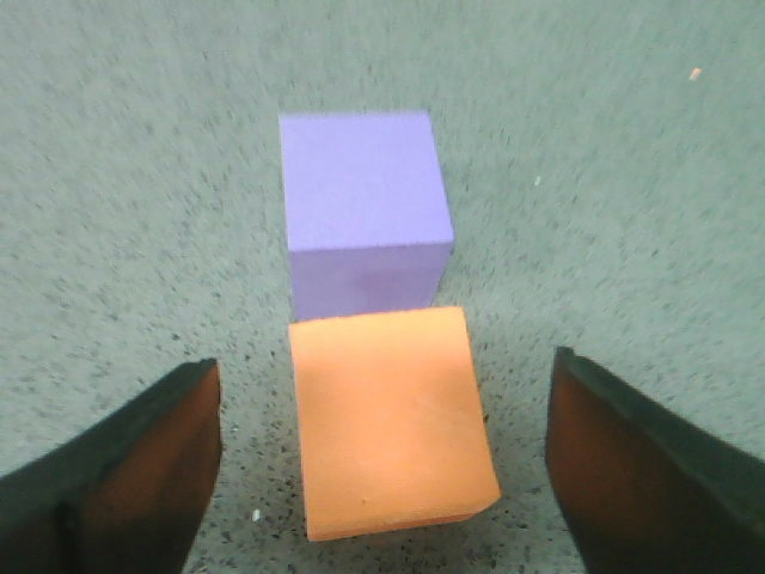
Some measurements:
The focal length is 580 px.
- How wide must the gripper open to fit around the orange cube in centimeters? A rough figure will do. Reply in plain English.
- Looks like 6 cm.
- Report the depth value at the orange cube. (Unit: centimeters) A rough figure will do. Reply in plain English.
- 17 cm, roughly.
